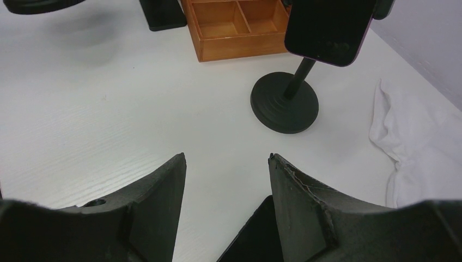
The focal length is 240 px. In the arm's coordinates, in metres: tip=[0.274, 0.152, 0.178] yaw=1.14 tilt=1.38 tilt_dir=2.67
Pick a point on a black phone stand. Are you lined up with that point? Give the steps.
Black phone stand: pixel (284, 103)
Spot straight below the gripper: (206, 207)
Error right in the picture ≈ 0.113 m
Error up in the picture ≈ 0.154 m
Picture right, in the arm's axes = (cos(yaw), sin(yaw)) = (cos(1.14), sin(1.14)) = (0.418, 0.909)
Picture up, in the arm's axes = (-sin(yaw), cos(yaw)) = (-0.909, 0.418)
Move = error right × picture right + error up × picture up = 0.113 × (0.418, 0.909) + 0.154 × (-0.909, 0.418) = (-0.093, 0.167) m
Goal = tip + move = (0.274, 0.152) + (-0.093, 0.167) = (0.181, 0.319) m
Length of the move = √((-0.093)² + 0.167²) = 0.191 m
Lined up (within 0.02 m)? 0.191 ≥ 0.02, so no
